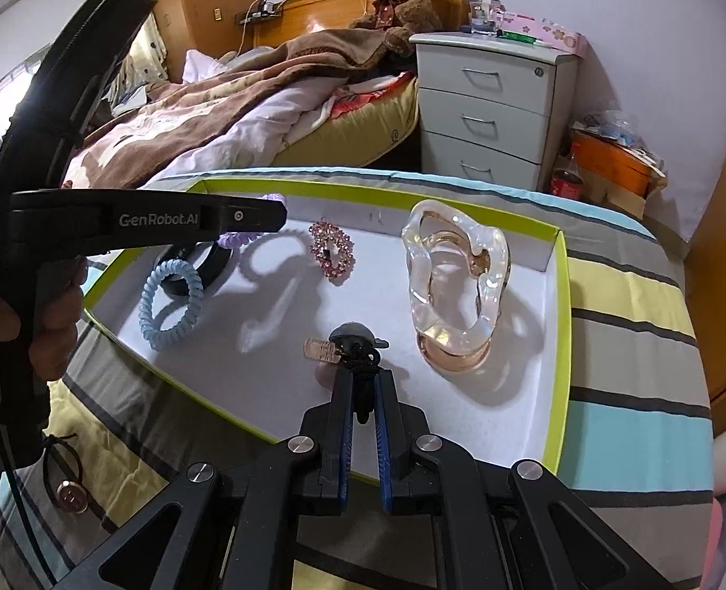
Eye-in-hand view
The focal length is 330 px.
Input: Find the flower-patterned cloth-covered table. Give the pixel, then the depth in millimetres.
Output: I don't see the flower-patterned cloth-covered table anywhere in the frame.
